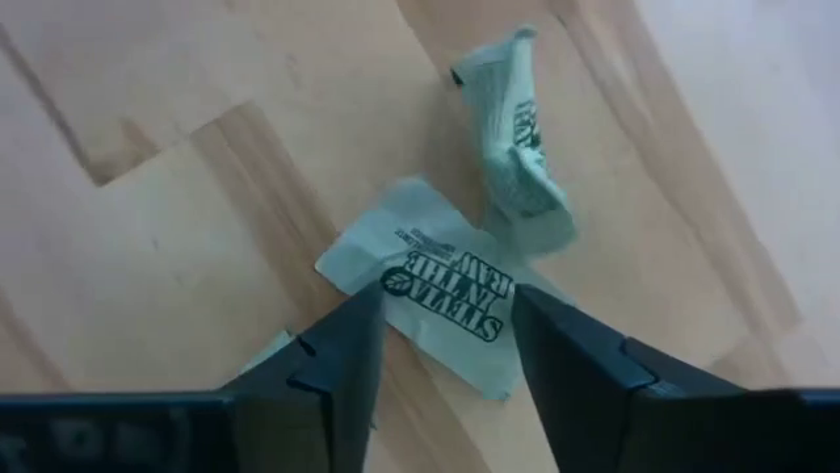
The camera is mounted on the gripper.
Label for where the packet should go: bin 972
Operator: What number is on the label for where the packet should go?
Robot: The packet should go in bin 972.
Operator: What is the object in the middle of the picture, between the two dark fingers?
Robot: It is a pale green Stevia In The Raw sweetener packet.
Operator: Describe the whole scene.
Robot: A dark two-fingered gripper reaches in from the bottom of the view over a light wood surface. Pale green paper packets lie on the surface, one of them flat with its printing upside down and another twisted above it. Part of another pale green item shows behind the left finger.
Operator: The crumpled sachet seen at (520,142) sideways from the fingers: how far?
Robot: The left-right offset of the crumpled sachet seen at (520,142) with respect to the end effector is 1.4cm right.
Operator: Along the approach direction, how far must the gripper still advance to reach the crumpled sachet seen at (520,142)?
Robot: Counting only the direction the gripper points, the crumpled sachet seen at (520,142) is ahead of the jaw tips by 0.6cm.
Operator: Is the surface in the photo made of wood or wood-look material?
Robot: Yes, the surface has a light wood look with darker brown strips.
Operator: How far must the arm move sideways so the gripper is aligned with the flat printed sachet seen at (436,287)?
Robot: The off-center distance of the flat printed sachet seen at (436,287) from the gripper centerline is 0.6cm left.
